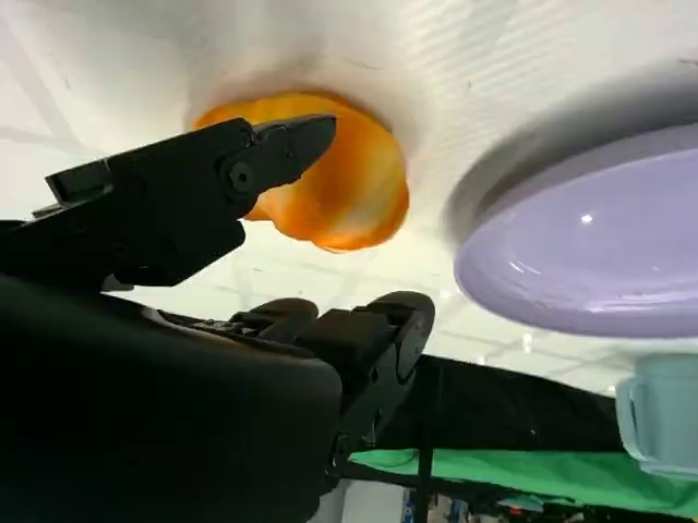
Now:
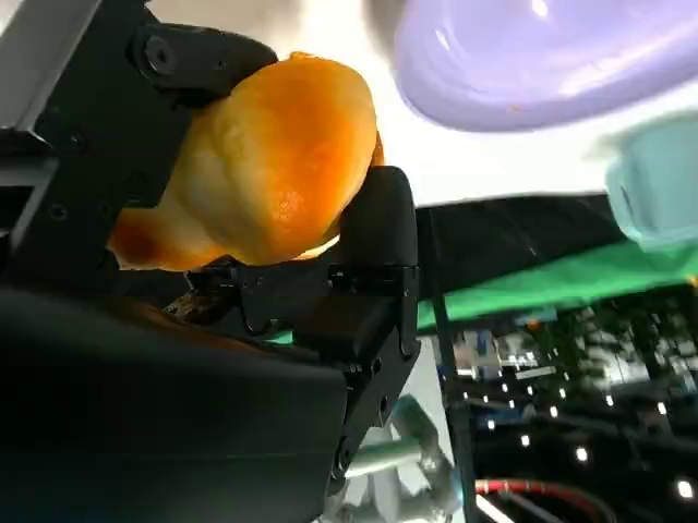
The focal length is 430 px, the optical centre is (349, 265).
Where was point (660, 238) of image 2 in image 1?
[662, 465]
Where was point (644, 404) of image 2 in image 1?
out of view
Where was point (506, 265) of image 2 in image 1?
[503, 438]
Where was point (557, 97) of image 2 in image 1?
[582, 308]
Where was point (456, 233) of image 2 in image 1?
[462, 389]
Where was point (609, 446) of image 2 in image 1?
out of view
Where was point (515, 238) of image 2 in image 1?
[518, 413]
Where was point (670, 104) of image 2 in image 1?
[685, 342]
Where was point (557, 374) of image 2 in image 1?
out of view
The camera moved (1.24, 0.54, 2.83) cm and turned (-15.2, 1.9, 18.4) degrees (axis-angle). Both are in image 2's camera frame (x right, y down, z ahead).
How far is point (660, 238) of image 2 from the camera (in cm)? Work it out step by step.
Match in image 1: (662, 465)
Lens distortion: small
Without the rotation = (662, 465) rotated by (15.2, -1.9, -18.4) degrees = (651, 242)
Disparity in x = 651 - 660 = -9 px, too small to triangulate
Depth ~ 33.1 cm
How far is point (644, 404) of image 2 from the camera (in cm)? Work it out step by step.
Match in image 1: out of view, so can't triangulate
Depth ~ 401.6 cm
